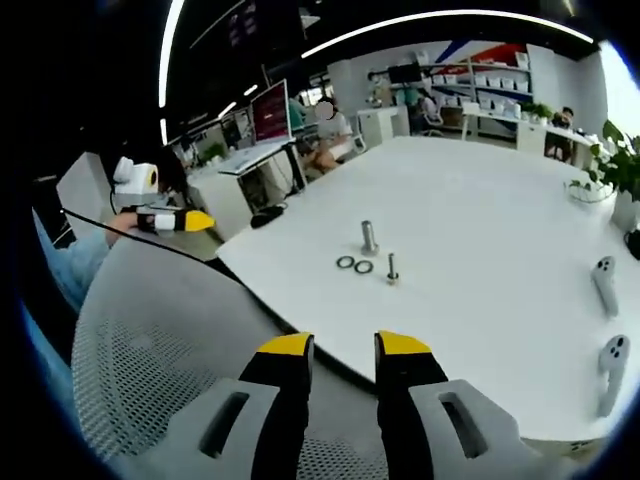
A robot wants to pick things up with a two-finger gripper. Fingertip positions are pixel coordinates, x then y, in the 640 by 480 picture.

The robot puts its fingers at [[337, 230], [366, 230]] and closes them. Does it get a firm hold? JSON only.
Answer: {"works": false, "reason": "finger_hits_object"}

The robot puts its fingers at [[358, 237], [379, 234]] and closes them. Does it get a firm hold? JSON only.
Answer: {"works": true}

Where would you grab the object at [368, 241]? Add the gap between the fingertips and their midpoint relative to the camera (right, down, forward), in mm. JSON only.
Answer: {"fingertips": [[353, 236], [384, 236]], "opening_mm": 60, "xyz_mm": [61, -8, 388]}

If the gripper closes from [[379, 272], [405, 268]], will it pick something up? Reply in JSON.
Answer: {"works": true}

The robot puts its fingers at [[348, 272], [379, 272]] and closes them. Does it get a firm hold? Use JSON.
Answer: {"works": false, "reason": "misses"}

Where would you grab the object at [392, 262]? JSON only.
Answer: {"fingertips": [[377, 269], [408, 270]]}

